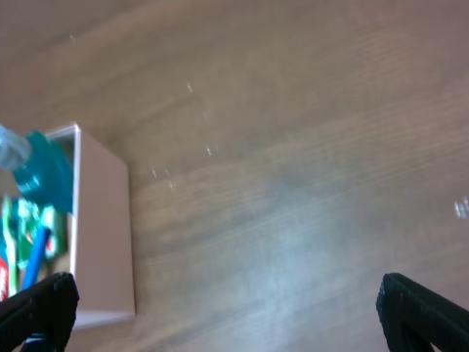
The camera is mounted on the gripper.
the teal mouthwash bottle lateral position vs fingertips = 7 inches to the left.
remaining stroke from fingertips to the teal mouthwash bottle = 7 inches.
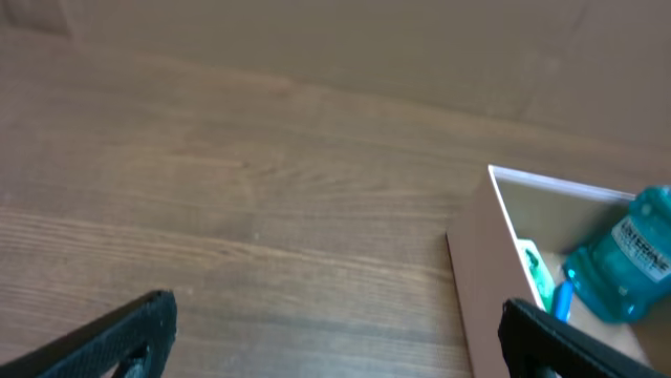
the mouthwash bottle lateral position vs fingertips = 11 inches to the right.
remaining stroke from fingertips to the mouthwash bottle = 8 inches.
